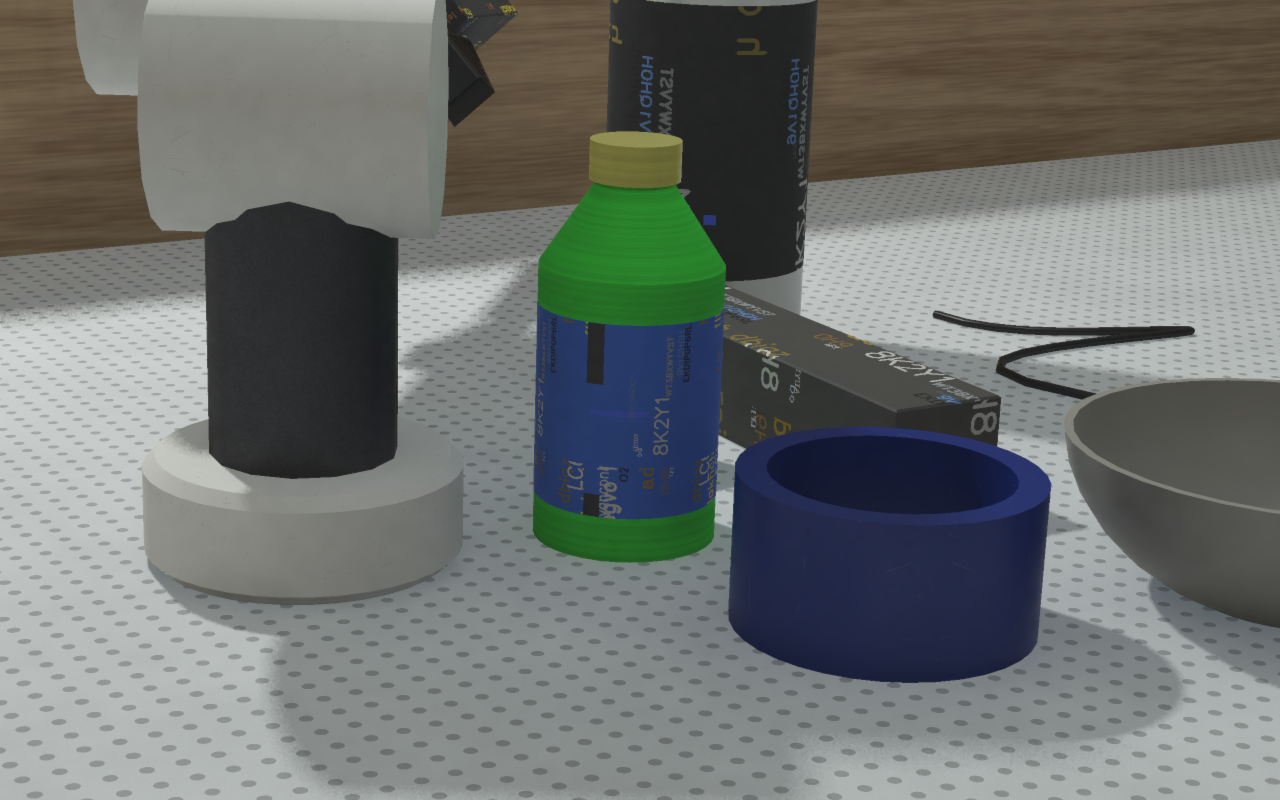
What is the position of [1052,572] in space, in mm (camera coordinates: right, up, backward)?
(135, -57, -746)

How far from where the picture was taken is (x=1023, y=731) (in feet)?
2.048

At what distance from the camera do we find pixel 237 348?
0.697 meters

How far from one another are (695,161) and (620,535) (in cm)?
25.0

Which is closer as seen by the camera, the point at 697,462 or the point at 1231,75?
the point at 697,462

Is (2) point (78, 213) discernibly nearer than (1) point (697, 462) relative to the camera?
No

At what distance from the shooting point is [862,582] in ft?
2.122

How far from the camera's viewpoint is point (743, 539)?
67.6 centimetres

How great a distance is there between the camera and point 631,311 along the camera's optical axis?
71.8cm

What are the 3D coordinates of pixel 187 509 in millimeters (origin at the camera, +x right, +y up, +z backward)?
(-138, -33, -693)

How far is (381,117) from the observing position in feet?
2.175

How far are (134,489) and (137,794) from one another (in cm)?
24.1

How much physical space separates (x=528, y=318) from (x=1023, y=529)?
0.429 meters

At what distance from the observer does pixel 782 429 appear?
840mm

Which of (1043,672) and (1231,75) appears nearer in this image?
(1043,672)

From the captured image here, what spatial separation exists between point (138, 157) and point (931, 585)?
63.8 cm

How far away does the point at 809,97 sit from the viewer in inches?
37.98
